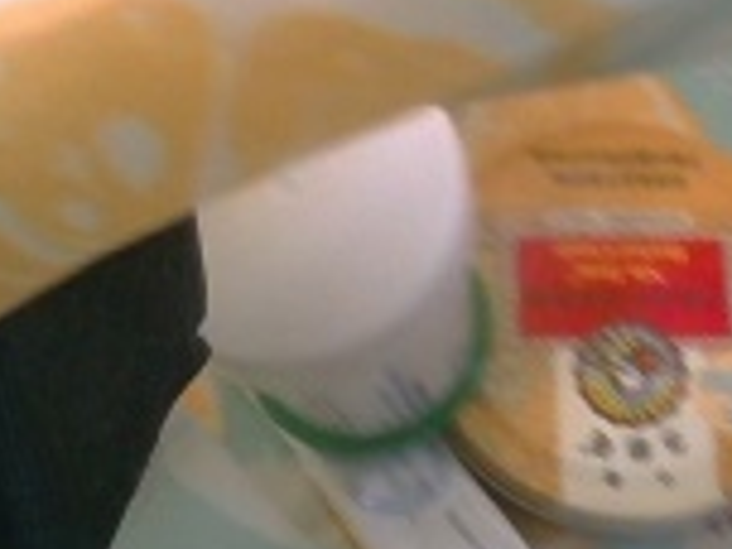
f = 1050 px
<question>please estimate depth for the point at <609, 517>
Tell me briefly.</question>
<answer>Approximately 6.4 inches.</answer>
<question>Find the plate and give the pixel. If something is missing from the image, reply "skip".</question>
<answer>skip</answer>
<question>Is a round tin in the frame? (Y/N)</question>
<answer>Y</answer>
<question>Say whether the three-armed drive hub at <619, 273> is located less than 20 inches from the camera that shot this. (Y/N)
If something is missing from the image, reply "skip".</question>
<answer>skip</answer>
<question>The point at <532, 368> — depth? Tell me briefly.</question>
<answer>Depth: 6.7 inches.</answer>
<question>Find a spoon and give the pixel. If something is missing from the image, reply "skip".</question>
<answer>skip</answer>
